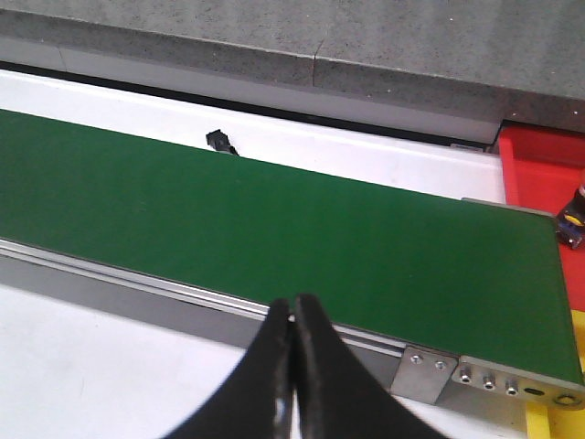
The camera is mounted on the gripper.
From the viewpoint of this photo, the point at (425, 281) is 12.9in away.
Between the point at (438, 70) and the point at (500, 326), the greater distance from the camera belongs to the point at (438, 70).
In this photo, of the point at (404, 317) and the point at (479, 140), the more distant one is the point at (479, 140).
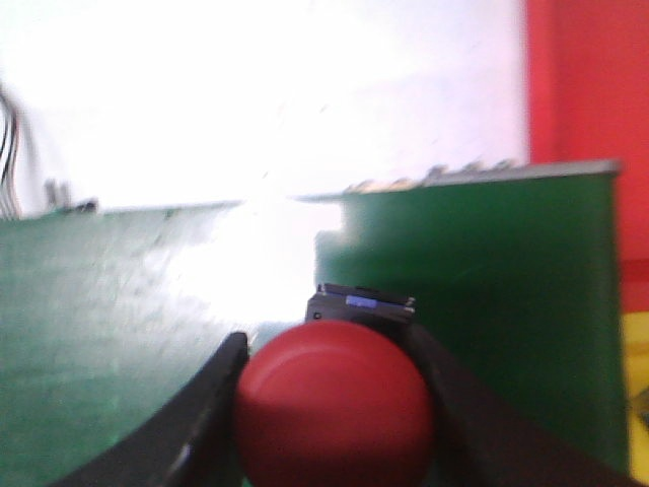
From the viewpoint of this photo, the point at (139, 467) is 2.6in away.
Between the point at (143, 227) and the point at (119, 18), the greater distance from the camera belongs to the point at (119, 18).
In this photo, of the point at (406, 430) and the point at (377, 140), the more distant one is the point at (377, 140).
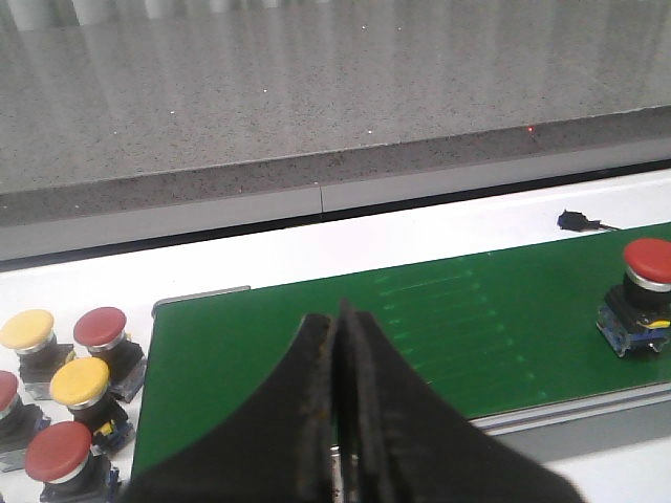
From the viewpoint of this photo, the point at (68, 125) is 24.8in away.
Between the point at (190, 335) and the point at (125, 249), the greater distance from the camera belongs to the point at (125, 249).
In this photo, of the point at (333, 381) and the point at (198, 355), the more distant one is the point at (198, 355).
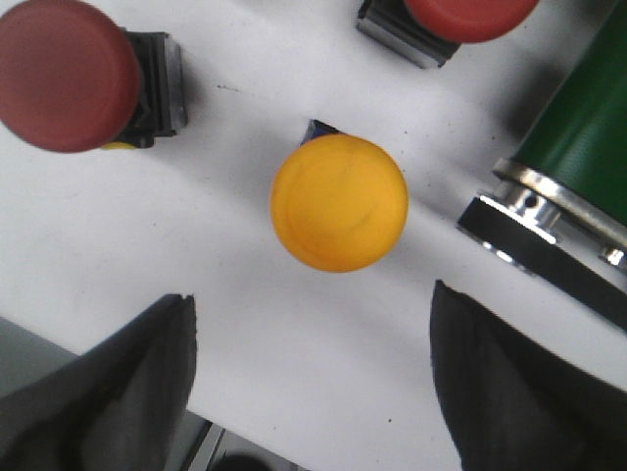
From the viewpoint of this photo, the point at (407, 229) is 8.2in away.
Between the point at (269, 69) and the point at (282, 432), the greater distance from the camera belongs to the point at (282, 432).
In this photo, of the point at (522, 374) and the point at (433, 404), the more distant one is the point at (433, 404).
